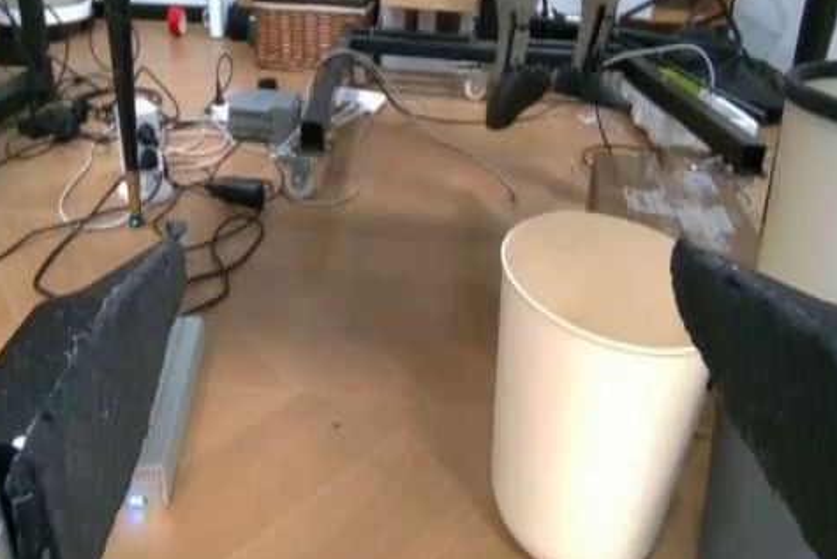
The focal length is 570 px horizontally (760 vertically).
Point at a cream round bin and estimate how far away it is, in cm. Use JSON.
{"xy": [603, 374], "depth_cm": 49.1}
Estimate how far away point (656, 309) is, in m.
0.629
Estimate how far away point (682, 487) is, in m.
0.713
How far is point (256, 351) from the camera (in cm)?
88.5
